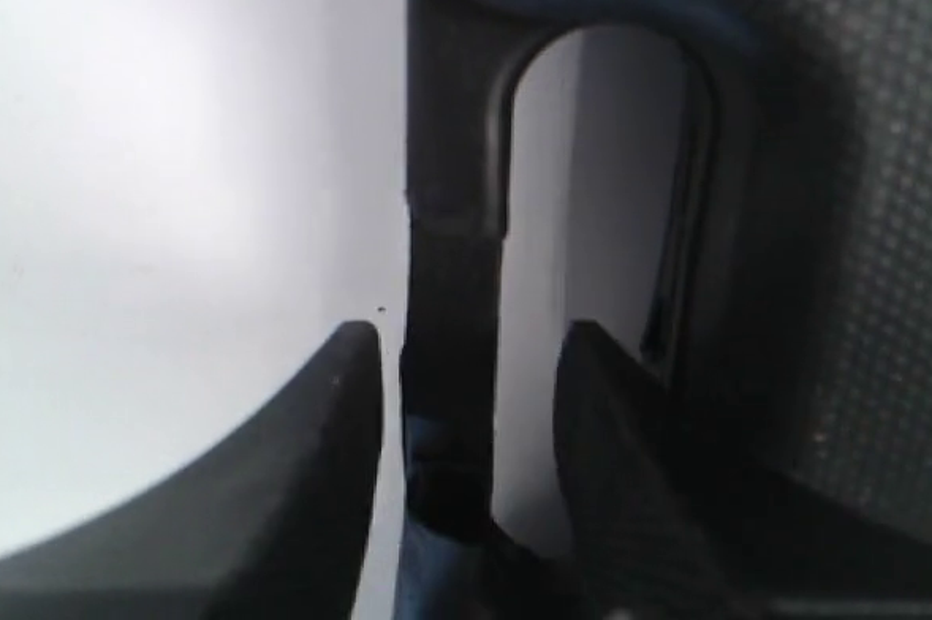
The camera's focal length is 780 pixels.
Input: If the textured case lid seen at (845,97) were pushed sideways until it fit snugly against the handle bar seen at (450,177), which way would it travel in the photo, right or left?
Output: Left.
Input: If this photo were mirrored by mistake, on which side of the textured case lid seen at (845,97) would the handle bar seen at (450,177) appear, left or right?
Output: Right.
